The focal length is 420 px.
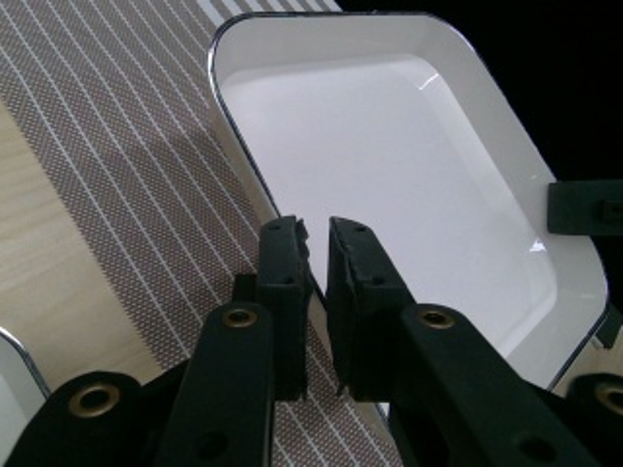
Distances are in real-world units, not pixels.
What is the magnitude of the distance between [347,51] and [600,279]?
154 mm

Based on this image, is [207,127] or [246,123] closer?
[246,123]

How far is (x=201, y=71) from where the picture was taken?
0.265 metres

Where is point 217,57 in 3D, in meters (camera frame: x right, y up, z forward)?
(-0.032, 0.060, 0.142)

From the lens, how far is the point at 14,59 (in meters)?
0.205

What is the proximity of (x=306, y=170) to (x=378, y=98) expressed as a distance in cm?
5.8

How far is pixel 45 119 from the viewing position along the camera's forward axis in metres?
0.197

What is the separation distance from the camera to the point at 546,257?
0.677ft

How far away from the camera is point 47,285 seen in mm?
163

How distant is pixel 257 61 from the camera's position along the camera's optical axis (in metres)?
0.163

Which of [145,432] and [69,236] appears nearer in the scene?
[145,432]

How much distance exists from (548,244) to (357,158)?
0.341 feet

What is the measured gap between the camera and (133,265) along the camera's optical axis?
0.183 metres

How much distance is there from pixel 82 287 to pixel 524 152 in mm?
206

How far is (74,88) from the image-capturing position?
21.3 cm

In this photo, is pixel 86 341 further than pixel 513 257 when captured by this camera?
No

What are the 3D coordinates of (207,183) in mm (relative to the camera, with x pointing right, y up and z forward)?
(-56, 27, 224)

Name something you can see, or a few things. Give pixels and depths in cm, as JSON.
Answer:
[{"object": "white tray", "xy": [411, 164], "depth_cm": 18.8}]
